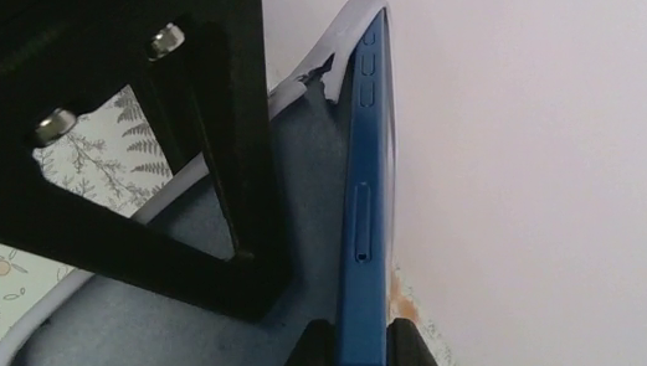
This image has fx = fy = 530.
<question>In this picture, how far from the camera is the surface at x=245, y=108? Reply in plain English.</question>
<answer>Its depth is about 101 mm.</answer>
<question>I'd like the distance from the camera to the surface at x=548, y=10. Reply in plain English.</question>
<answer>Approximately 408 mm.</answer>
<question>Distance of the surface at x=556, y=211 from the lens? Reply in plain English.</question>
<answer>459 mm or so.</answer>
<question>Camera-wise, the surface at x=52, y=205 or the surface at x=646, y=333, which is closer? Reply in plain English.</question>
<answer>The surface at x=52, y=205, it seems.</answer>
